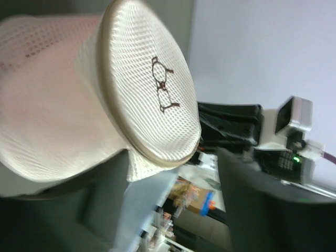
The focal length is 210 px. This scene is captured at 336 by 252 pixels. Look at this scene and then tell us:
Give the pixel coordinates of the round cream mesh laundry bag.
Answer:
(62, 105)

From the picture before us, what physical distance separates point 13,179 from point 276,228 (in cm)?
29.2

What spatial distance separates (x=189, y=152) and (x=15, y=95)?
0.514 feet

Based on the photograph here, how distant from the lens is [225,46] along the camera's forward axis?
0.649 metres

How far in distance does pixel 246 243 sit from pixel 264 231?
0.071 feet

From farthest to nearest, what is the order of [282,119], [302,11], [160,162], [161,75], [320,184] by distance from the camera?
[320,184] > [302,11] > [282,119] > [161,75] > [160,162]

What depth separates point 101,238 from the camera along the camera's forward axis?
3.64 inches

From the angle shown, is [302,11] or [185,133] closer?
[185,133]

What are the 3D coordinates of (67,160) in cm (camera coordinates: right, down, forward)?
(-8.8, 2.9, 17.2)

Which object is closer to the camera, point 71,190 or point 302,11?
point 71,190

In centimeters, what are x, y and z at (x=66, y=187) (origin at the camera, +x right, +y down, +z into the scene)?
(-4.1, 2.4, 8.0)

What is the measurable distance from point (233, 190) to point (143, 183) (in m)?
0.621

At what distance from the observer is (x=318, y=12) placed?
502mm

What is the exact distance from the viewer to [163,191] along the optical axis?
3.357ft

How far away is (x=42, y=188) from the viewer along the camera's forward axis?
0.967 feet

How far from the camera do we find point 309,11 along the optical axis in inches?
20.08

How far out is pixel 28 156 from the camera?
0.169 meters

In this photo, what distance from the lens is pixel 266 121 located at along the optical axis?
0.936 ft
